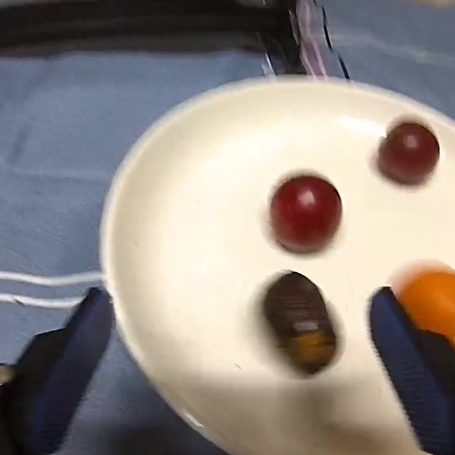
Which of the white plate and the dark brown fruit is at the front, depth-wise?
The dark brown fruit.
Give me the width of the dark brown fruit, please.
About 2.5 centimeters.
